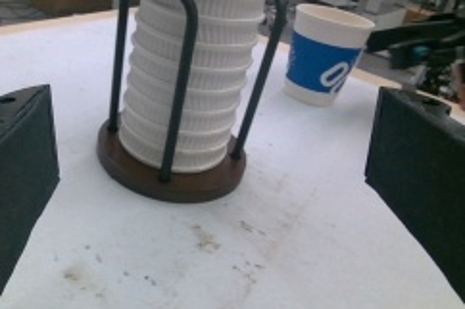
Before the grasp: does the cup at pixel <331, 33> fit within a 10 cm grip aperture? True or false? true
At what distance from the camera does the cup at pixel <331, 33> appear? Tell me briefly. From the lens, the cup at pixel <331, 33> is about 40.1 cm away.
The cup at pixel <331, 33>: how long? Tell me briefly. At its longest, the cup at pixel <331, 33> measures roughly 11.1 cm.
